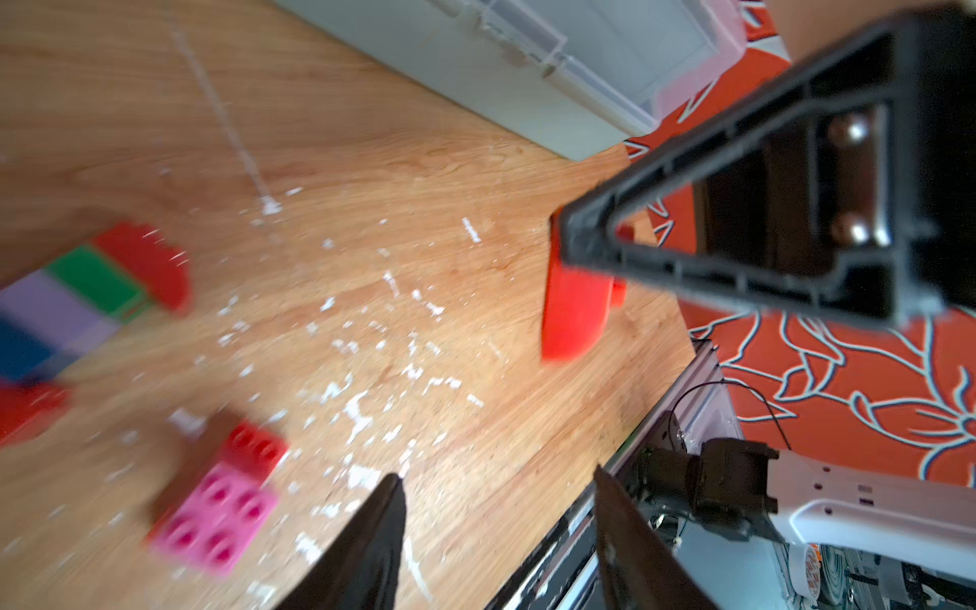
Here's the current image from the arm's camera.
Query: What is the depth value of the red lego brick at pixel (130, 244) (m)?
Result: 0.179 m
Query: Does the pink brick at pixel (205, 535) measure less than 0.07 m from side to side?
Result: yes
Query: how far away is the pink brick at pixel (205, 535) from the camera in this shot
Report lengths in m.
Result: 0.183 m
